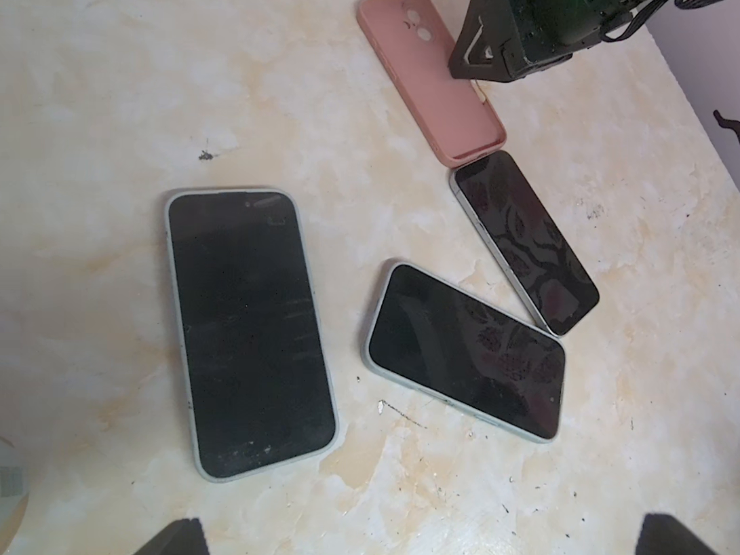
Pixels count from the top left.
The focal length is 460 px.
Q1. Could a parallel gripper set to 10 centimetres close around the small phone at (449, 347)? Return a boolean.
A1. true

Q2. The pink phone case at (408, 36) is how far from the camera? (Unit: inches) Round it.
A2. Close to 15 inches.

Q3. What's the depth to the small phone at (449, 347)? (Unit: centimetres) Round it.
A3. It's roughly 30 centimetres from the lens.

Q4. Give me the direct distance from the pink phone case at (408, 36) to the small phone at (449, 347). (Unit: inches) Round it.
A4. Roughly 10 inches.

